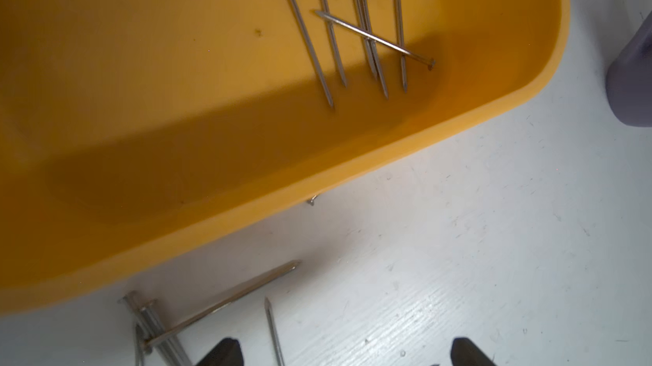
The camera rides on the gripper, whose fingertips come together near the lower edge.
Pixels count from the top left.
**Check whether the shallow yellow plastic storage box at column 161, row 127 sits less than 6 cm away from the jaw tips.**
No

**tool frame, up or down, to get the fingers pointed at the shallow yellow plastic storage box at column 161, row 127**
Up

